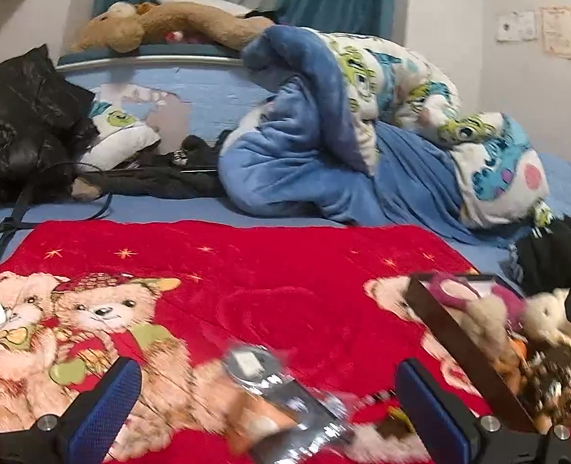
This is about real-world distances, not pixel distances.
Question: Please give distance of the point at column 14, row 287 from the point at column 391, row 357.
Answer: approximately 19.0 inches

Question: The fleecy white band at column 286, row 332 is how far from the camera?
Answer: no fleecy white band visible

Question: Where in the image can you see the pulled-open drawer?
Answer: not found

Question: Seen from the camera, which is farther off, the point at column 56, row 90 or the point at column 233, row 56?
Answer: the point at column 233, row 56

